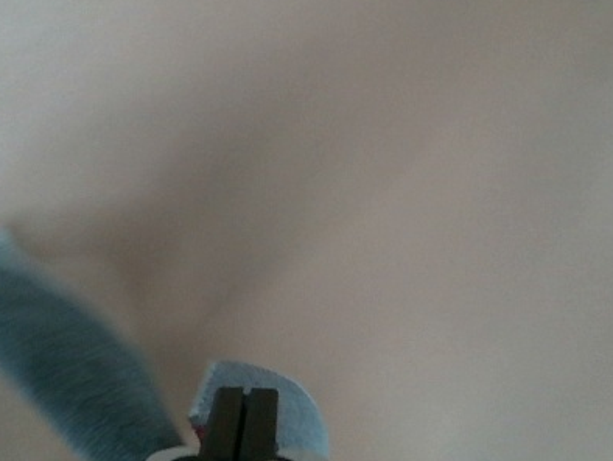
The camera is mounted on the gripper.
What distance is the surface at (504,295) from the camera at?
Roughly 21.8 inches.
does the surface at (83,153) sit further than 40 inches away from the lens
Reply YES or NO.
NO.
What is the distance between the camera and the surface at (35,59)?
Roughly 14.3 inches.
